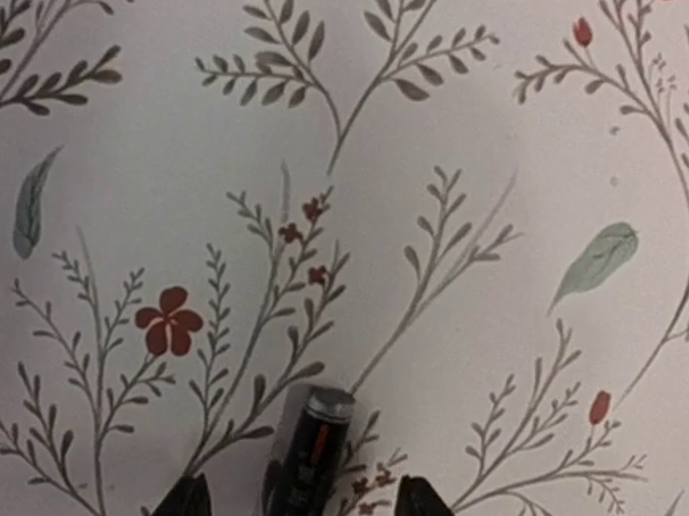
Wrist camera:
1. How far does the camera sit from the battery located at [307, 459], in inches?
It's roughly 4.0 inches from the lens.
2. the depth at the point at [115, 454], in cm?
I'd estimate 10.8 centimetres.
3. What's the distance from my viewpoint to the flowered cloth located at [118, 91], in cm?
That's 10.1 centimetres.
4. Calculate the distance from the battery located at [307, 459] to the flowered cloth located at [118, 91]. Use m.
It comes to 0.084 metres.
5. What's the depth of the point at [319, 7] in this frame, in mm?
103 millimetres, roughly.
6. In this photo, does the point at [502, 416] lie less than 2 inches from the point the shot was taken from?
no
